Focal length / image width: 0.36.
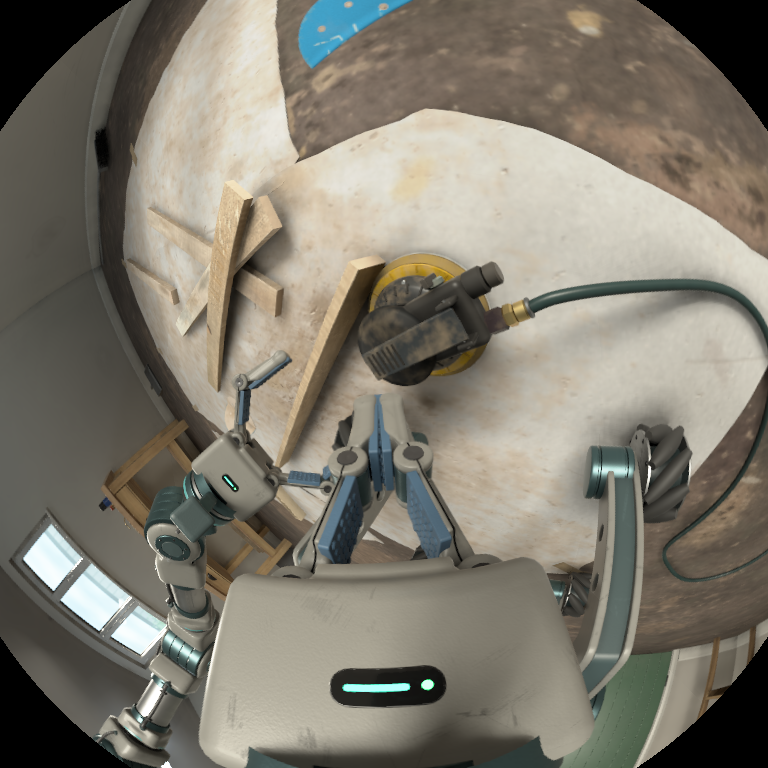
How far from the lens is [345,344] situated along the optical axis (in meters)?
0.396

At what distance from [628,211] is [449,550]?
0.914 feet

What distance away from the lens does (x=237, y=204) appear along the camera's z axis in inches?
10.68

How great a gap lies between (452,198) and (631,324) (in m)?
0.211

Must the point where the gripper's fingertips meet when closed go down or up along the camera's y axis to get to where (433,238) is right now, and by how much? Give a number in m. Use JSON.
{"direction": "up", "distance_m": 0.168}

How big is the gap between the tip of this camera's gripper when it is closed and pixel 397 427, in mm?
22

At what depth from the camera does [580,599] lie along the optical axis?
0.356m

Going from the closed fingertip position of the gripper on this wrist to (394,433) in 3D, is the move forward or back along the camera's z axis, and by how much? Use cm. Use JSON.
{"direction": "back", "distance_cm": 2.5}

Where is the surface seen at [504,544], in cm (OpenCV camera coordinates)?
(25.9, 34.5, 48.7)

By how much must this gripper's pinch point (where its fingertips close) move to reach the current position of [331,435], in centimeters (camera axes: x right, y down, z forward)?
(-10.8, 8.6, 43.1)

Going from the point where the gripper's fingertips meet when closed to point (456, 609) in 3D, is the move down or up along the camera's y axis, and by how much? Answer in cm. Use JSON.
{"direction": "down", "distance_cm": 2.0}

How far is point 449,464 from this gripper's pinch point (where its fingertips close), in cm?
33.1

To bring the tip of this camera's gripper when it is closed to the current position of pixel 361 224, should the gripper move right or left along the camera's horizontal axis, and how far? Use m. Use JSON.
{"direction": "left", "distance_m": 0.024}

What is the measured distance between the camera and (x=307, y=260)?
1.124 ft

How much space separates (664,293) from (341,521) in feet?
1.005

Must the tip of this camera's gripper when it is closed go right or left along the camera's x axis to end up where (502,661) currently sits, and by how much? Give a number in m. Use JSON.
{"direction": "right", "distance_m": 0.022}

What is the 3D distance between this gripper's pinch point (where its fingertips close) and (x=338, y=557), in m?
0.070

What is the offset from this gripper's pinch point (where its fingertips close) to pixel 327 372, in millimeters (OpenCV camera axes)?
(-89, -41, 306)

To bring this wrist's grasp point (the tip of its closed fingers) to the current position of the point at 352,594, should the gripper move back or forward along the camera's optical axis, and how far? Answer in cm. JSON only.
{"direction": "back", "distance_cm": 9.2}

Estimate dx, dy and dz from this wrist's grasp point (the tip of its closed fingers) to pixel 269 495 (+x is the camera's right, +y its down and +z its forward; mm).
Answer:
(-96, 74, 76)
